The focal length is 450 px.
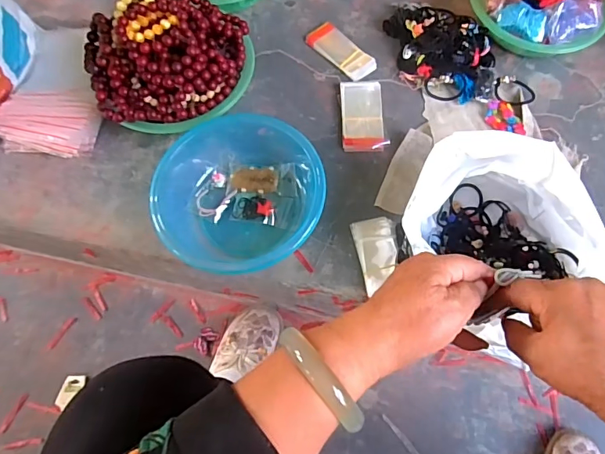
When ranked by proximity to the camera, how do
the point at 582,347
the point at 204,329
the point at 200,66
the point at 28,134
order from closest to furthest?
the point at 582,347 → the point at 200,66 → the point at 28,134 → the point at 204,329

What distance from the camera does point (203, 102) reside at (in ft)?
2.20

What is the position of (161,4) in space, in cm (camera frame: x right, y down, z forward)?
(-19.2, -31.2, 64.3)

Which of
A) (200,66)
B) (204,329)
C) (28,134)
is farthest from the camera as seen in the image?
(204,329)

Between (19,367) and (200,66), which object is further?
(19,367)

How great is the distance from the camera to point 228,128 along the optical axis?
0.72m

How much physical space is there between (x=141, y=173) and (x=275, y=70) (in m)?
0.27

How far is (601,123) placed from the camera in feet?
2.26

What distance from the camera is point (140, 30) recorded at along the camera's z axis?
0.64m

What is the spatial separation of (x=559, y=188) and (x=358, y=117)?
0.33m

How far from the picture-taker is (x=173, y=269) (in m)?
0.71

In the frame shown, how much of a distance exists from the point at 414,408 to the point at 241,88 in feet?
1.89

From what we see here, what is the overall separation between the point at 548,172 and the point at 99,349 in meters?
0.75

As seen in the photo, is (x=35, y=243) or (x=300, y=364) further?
(x=35, y=243)

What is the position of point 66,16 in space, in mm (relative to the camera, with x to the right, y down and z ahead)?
(-410, -376, 841)

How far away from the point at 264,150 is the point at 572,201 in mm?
444

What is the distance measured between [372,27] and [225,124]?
0.33 meters

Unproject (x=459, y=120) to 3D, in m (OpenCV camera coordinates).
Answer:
(0.258, -0.174, 0.704)

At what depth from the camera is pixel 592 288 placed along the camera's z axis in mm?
270

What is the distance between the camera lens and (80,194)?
72.2 cm

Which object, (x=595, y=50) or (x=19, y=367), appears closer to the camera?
(x=595, y=50)

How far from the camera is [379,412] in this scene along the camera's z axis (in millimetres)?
748

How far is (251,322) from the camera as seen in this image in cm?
77.4
